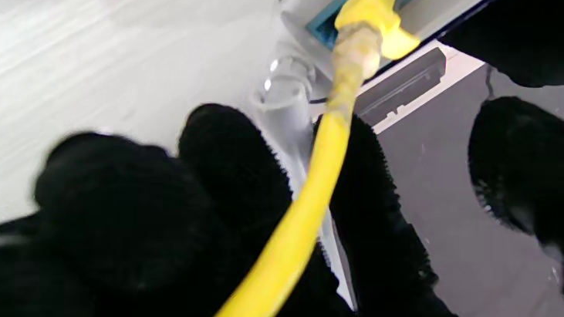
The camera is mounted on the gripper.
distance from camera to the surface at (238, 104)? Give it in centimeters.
37.2 cm
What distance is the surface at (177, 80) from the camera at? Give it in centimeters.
26.3 cm
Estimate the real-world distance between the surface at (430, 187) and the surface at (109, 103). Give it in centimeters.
44.8 cm
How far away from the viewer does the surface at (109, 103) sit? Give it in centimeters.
23.8 cm
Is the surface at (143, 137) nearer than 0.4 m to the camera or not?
Yes
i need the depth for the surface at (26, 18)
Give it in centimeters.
15.3 cm
